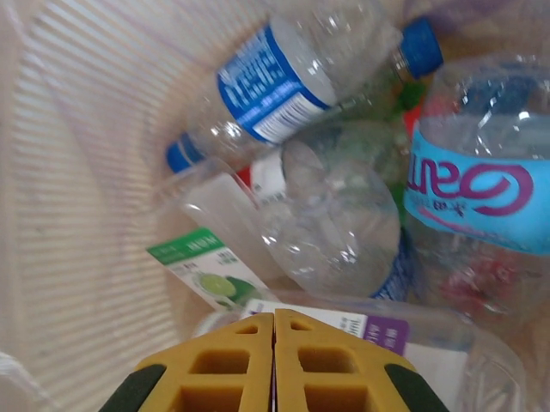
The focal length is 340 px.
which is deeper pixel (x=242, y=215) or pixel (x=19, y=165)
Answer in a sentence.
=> Pixel (x=242, y=215) is more distant.
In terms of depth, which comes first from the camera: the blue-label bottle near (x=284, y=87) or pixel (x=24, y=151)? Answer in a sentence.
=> The closer one is pixel (x=24, y=151).
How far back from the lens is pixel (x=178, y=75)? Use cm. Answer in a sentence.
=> It's roughly 21.9 centimetres from the lens.
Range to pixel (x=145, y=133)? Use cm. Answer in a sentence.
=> Its depth is about 21.3 centimetres.
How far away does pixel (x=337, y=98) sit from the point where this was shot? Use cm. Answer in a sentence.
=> The depth is 17.7 centimetres.
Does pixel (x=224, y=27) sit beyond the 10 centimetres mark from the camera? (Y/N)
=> Y.
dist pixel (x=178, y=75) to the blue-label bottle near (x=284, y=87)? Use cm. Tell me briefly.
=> About 8.9 centimetres.
